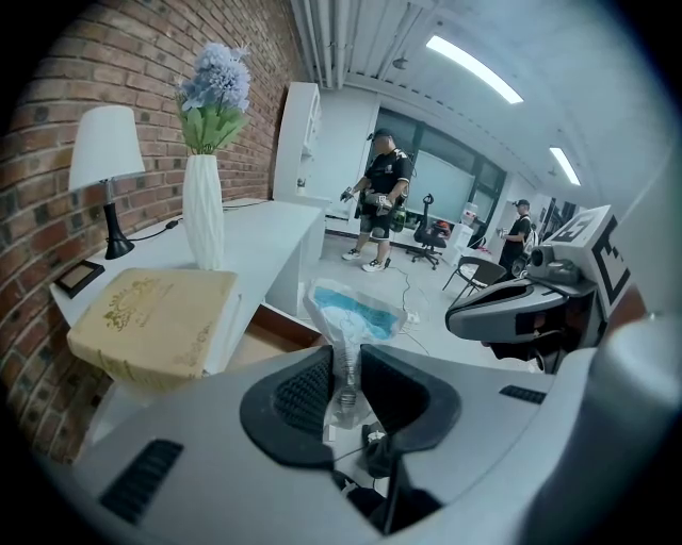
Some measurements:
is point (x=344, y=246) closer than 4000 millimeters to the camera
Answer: yes
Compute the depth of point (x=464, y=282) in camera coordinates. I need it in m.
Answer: 2.360 meters
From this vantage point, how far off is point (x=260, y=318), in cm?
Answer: 44.4 centimeters
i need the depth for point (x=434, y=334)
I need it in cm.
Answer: 122.7 centimeters
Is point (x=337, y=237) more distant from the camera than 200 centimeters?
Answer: yes
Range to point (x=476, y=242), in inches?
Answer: 134.7 inches
